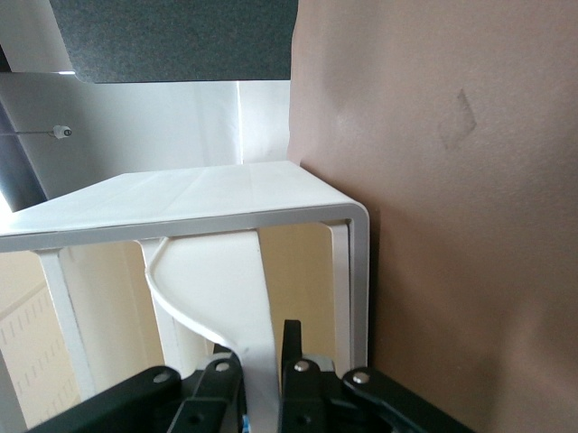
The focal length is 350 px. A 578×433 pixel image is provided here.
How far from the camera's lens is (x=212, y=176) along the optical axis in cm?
42.1

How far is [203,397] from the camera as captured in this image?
0.096 m

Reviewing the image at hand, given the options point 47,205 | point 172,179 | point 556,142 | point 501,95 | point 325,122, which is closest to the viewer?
point 556,142

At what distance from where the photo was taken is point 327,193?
0.916 feet

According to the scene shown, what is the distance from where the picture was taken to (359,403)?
10.5 centimetres

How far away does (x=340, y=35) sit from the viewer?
0.313m

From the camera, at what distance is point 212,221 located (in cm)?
23.3

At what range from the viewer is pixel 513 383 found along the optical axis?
0.128 metres

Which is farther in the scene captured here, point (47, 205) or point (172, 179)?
point (172, 179)

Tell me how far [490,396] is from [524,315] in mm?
43

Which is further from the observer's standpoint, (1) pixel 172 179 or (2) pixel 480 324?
(1) pixel 172 179

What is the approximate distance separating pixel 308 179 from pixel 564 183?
10.74 inches

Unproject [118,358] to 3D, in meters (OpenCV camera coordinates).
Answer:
(-0.146, 0.116, 0.292)

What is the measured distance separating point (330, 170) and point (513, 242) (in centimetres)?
26.4

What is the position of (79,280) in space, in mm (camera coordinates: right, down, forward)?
(-153, 44, 250)

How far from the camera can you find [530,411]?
121 mm

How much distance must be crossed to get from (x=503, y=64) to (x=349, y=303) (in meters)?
0.191

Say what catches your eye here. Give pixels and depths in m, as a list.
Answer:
- white lip [227,289]: 0.181 m
